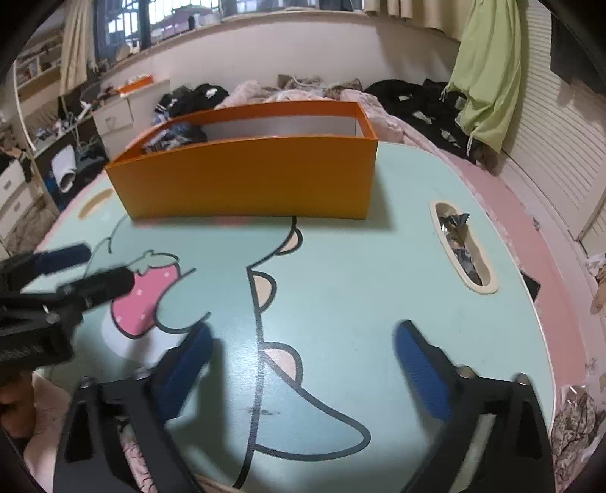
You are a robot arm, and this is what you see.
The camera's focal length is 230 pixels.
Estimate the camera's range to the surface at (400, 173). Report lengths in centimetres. 23.0 centimetres
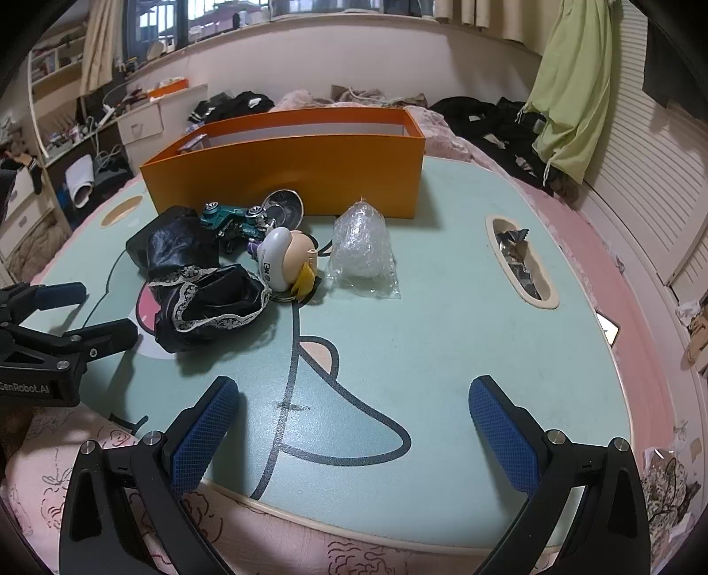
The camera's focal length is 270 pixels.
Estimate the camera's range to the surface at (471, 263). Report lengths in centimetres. 17.4 centimetres
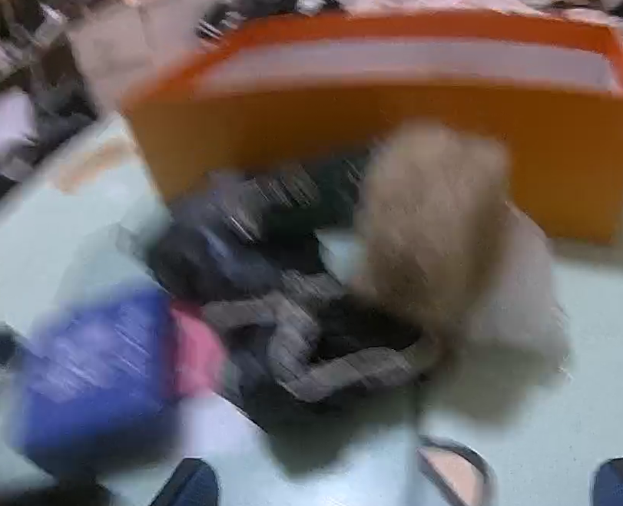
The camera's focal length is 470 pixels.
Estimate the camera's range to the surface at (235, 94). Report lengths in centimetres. 19.9 centimetres
